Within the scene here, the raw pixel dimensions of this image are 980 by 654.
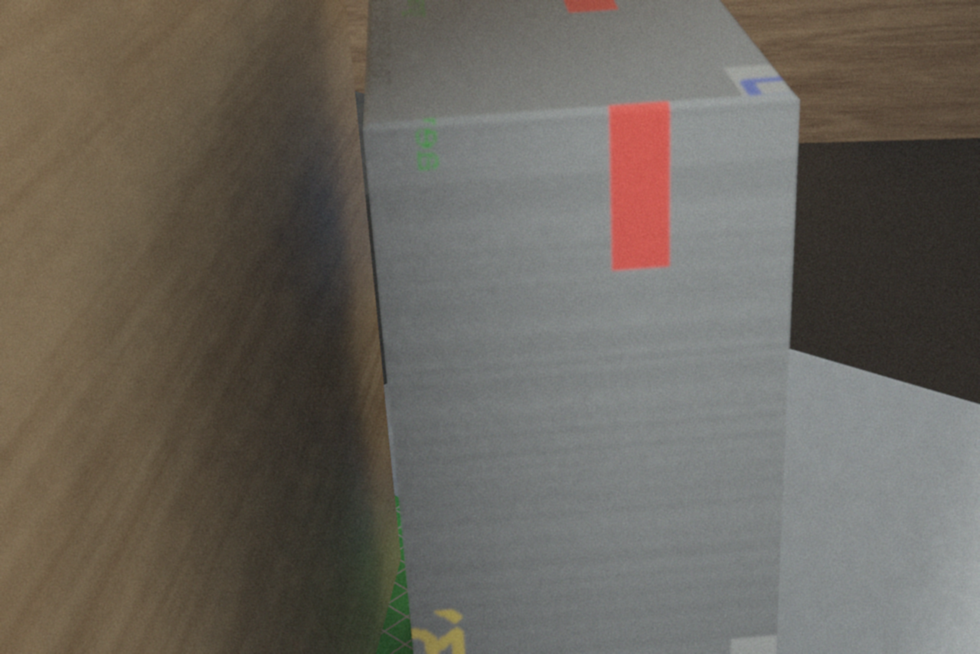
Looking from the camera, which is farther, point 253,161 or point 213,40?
point 253,161

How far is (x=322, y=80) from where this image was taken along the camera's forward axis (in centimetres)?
35.4

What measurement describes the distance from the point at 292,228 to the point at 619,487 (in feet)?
0.415

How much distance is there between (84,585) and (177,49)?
0.092 m

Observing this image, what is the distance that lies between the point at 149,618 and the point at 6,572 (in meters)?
0.054

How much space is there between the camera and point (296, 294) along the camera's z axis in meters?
0.329

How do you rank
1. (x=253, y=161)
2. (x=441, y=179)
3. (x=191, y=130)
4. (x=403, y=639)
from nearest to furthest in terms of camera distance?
(x=441, y=179) → (x=191, y=130) → (x=253, y=161) → (x=403, y=639)

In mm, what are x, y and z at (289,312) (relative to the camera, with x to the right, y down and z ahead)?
(-44, -3, 322)

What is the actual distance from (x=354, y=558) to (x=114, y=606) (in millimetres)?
173

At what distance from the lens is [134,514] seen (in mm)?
228

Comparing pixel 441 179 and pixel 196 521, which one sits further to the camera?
pixel 196 521

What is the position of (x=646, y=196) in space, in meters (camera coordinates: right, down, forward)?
(0.022, -0.018, 0.204)

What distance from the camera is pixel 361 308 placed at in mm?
400

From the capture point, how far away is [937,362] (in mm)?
2455

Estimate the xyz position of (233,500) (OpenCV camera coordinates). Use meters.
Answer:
(-0.048, 0.033, 0.280)

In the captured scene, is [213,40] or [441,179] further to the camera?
[213,40]

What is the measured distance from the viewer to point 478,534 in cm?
22.7

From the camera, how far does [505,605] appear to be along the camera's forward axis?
234mm

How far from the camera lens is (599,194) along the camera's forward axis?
0.203 metres

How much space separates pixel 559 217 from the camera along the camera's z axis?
0.671ft

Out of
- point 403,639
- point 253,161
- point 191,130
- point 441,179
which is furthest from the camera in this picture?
point 403,639

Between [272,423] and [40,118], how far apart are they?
0.125m

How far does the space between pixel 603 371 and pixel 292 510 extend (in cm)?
12.9
